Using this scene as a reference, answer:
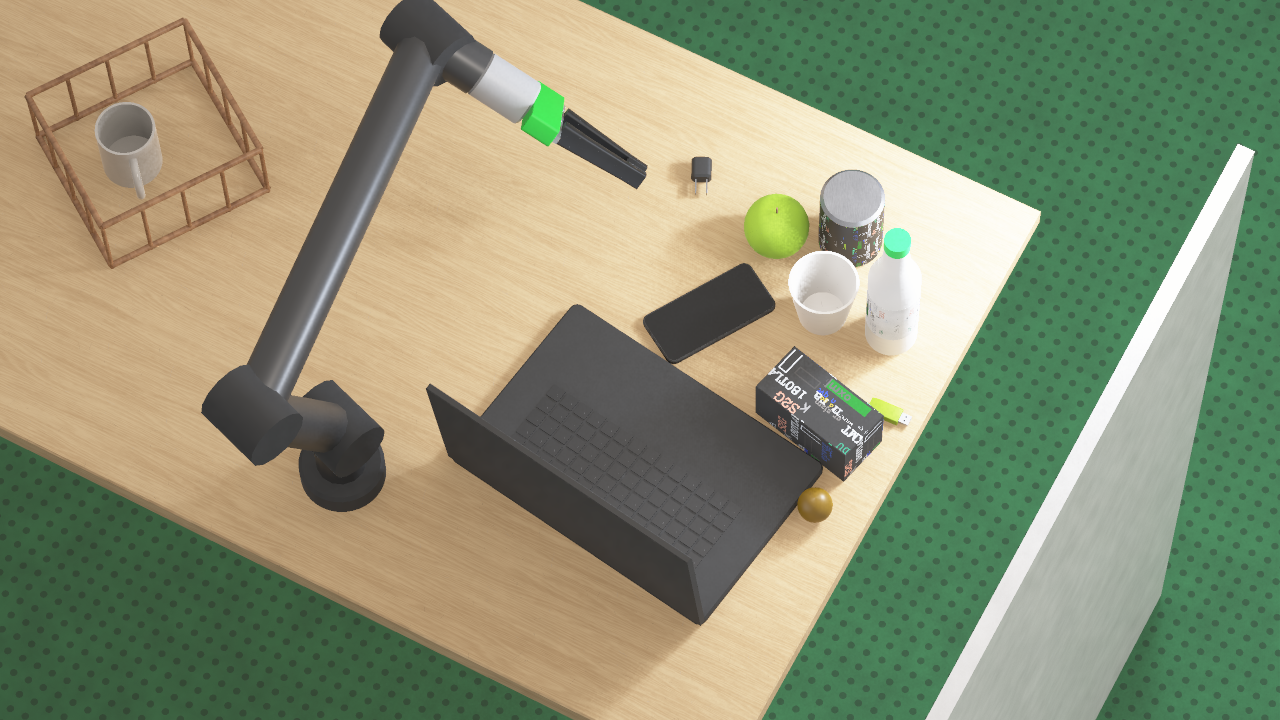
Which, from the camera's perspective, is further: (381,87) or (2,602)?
(2,602)

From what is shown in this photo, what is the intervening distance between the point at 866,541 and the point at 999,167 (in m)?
0.59

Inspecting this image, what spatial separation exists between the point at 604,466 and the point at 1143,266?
4.481ft

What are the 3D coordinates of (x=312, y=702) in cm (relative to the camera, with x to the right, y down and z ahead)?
(-42.9, 44.8, 627.1)

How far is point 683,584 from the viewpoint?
5204 millimetres

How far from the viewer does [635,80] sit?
18.461 ft

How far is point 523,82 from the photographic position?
5.41 meters

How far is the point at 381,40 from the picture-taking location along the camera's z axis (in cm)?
565.6

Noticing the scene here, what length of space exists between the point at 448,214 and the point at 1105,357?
1.26 metres

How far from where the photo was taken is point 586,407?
17.815 feet

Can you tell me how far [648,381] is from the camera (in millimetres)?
5444

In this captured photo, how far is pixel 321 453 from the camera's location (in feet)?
17.31

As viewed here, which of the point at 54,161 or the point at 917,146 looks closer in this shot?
the point at 54,161

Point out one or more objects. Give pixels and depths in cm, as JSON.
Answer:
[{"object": "laptop", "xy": [632, 462], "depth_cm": 539.9}, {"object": "plug", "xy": [701, 170], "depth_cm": 555.2}]

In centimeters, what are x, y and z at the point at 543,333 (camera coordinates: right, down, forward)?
(-11.0, -3.0, 548.6)

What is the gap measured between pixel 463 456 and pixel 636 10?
1.49 meters

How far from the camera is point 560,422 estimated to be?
213.48 inches

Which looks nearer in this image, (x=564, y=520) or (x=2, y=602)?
(x=564, y=520)
